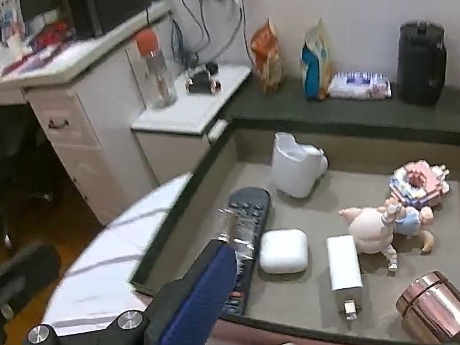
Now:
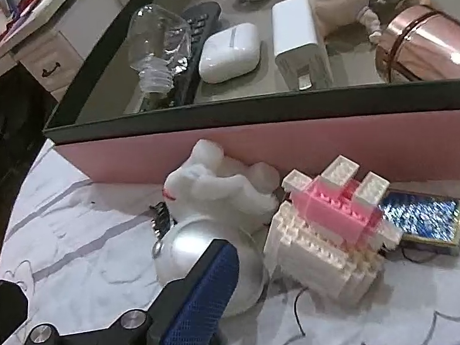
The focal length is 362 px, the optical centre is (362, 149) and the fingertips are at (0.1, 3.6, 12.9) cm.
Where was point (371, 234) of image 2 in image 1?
out of view
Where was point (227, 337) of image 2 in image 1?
out of view
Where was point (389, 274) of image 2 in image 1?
out of view
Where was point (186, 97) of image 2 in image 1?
[248, 280]
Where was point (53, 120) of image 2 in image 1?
[135, 275]
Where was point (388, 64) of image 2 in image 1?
[405, 308]
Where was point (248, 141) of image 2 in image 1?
out of view
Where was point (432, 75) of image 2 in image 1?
[429, 324]
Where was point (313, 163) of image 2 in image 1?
out of view
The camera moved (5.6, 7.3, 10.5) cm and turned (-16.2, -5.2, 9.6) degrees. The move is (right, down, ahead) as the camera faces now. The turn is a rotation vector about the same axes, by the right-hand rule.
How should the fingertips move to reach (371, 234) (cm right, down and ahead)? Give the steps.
Match in image 1: out of view, so can't triangulate
Estimated depth ≈ 11.4 cm
Right of the camera = (x − centre x) × depth ÷ focal length = (371 − 362) × 11.4 ÷ 362 = 0.3 cm
Down from the camera = (y − centre y) × depth ÷ focal length = (234 − 149) × 11.4 ÷ 362 = 2.7 cm
From the fingertips = (right, down, depth) − fingertips = (0.3, 2.7, 11.4) − (0.1, 3.6, 12.9) = (0.2, -0.9, -1.5) cm
Between the fingers? maybe
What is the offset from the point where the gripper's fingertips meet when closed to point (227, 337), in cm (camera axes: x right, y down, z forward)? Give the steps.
Match in image 1: out of view, so can't triangulate
Estimated depth ≈ 13.5 cm
Right of the camera ≈ -5.9 cm
Down from the camera ≈ 8.2 cm
From the fingertips = (right, down, depth) − fingertips = (-5.9, 8.2, 13.5) − (0.1, 3.6, 12.9) = (-6.0, 4.6, 0.6) cm
Between the fingers? no
